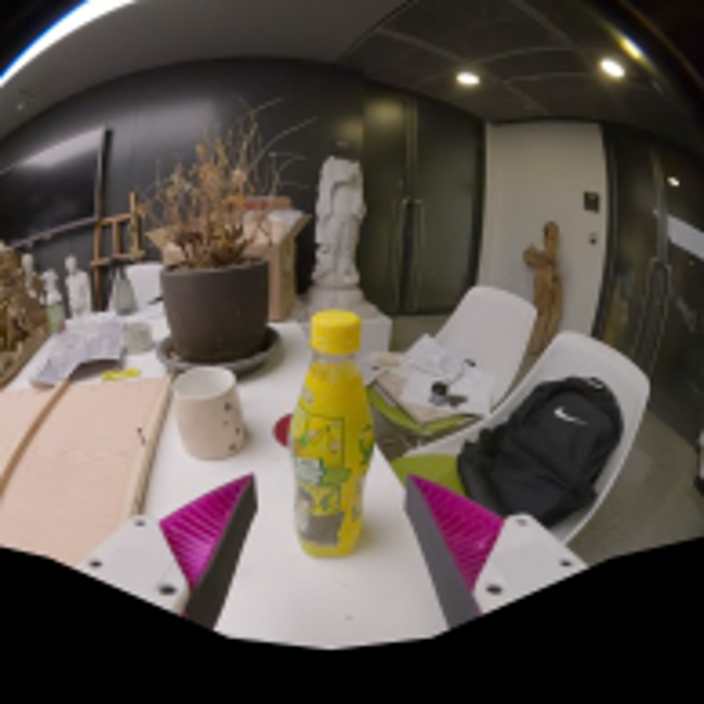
Which sits closer to the camera, the point at (332, 422) or the point at (313, 125), in this frame? Reply in plain English.

The point at (332, 422), I think.

How far off is the point at (332, 422) from the point at (313, 502)? Reply in plain English.

Looks like 7.5 centimeters.

Who's farther from the camera here, the point at (520, 201) or the point at (234, 303)? Reply in plain English.

The point at (520, 201) is further away.

Let me know the depth of the point at (408, 110). Reply in plain English.

Estimated at 265.3 centimeters.

how about the point at (313, 502), is it farther than 35 centimeters from the camera
Reply YES or NO.

NO

In three-dimensional space, how far apart are the point at (234, 303) and the point at (520, 201)? Reply in plain English.

About 375.5 centimeters.

